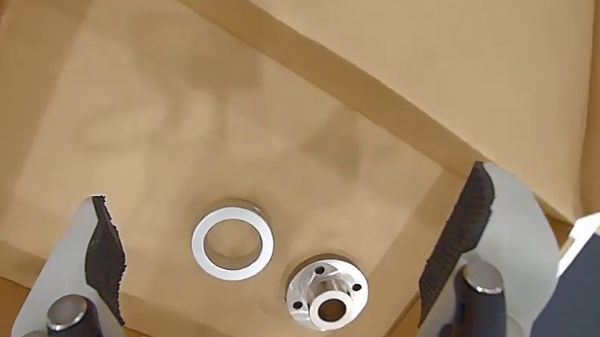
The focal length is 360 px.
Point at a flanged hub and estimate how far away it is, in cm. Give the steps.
Pixel: (315, 284)
Opposite edges: (299, 322), (355, 265)
Size in pixels = √((355 - 299)² + (322 - 265)²) = 80 px
Real size ≈ 5.5 cm
Distance = focal length × real size / size in pixels = 360 × 5.5 / 80 = 24.8 cm
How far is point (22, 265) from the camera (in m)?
0.227
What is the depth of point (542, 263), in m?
0.084
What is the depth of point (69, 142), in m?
0.208
